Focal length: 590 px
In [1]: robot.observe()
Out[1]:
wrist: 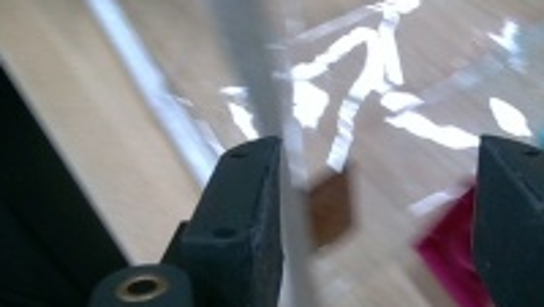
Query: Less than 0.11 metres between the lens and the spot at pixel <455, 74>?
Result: no
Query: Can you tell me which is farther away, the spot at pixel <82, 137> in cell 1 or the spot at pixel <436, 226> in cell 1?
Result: It's the spot at pixel <82, 137> in cell 1.
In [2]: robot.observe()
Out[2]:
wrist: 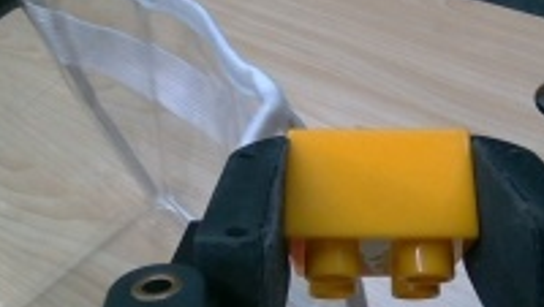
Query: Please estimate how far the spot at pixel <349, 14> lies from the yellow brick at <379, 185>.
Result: Roughly 0.460 metres.
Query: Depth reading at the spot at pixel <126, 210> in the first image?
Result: Depth: 0.220 metres.
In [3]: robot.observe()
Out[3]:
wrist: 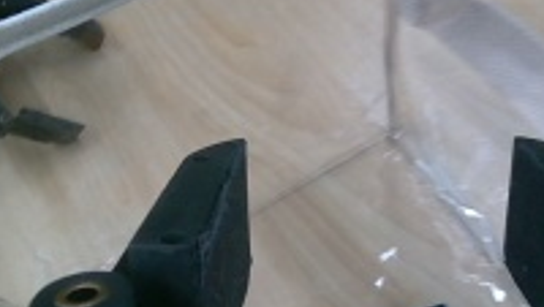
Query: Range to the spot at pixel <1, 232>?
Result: That's 0.390 metres.
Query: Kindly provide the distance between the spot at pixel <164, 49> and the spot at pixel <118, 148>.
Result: Best guess: 0.081 metres.
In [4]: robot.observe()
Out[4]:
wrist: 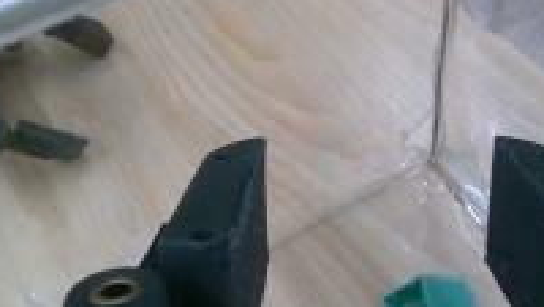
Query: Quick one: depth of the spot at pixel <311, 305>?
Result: It's 0.300 metres away.
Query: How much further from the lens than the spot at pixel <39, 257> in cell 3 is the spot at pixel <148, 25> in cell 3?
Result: 0.070 metres more distance.
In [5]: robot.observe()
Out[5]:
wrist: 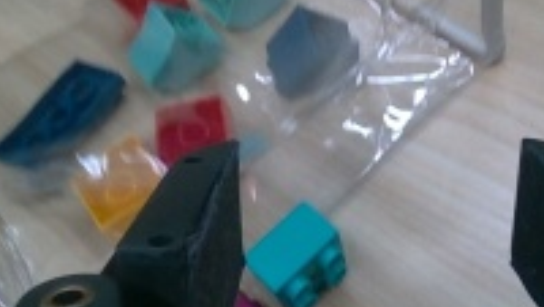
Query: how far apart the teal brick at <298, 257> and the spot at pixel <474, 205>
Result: roughly 0.081 metres
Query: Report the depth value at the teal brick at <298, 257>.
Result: Approximately 0.209 metres.
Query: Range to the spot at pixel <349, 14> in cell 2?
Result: The spot at pixel <349, 14> in cell 2 sits about 0.534 metres away.
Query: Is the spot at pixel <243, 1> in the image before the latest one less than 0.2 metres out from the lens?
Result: no
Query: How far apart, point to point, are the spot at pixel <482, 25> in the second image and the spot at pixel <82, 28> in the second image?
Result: Roughly 0.337 metres in a straight line.
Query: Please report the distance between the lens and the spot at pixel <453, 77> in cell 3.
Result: Roughly 0.379 metres.
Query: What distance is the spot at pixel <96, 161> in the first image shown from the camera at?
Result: Maybe 0.235 metres.
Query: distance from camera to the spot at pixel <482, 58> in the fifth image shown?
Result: 0.270 metres or so.
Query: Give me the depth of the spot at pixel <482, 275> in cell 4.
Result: Its depth is about 0.288 metres.
